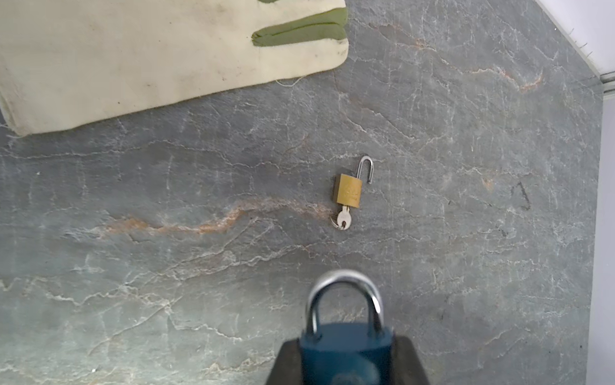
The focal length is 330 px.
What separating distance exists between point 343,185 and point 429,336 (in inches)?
7.10

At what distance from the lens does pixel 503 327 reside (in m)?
0.403

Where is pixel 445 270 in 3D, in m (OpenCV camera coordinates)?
(0.152, 0.079, 0.359)

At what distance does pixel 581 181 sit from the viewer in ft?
1.707

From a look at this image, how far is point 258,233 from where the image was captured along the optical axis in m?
0.266

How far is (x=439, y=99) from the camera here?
1.195 ft

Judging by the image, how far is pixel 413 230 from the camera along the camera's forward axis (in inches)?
13.36

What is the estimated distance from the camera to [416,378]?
76mm

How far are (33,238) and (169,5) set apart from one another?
157mm

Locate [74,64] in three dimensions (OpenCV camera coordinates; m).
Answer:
(-0.137, -0.072, 0.210)

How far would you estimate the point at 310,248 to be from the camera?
28.5cm

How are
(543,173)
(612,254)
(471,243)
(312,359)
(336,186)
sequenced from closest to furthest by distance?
1. (312,359)
2. (336,186)
3. (471,243)
4. (543,173)
5. (612,254)

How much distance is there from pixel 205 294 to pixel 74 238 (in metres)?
0.085

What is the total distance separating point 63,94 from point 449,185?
0.345 meters

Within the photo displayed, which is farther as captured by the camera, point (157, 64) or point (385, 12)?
point (385, 12)

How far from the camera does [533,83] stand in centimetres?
46.1

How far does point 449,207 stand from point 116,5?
1.119 ft

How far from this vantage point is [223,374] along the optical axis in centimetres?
25.2

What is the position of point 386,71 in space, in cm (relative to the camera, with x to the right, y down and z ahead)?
(8.2, -11.6, 32.9)

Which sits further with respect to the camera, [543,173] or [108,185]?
[543,173]

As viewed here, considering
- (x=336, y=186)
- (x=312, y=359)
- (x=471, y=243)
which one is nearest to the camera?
(x=312, y=359)

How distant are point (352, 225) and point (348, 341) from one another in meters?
0.218

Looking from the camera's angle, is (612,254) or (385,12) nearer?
(385,12)
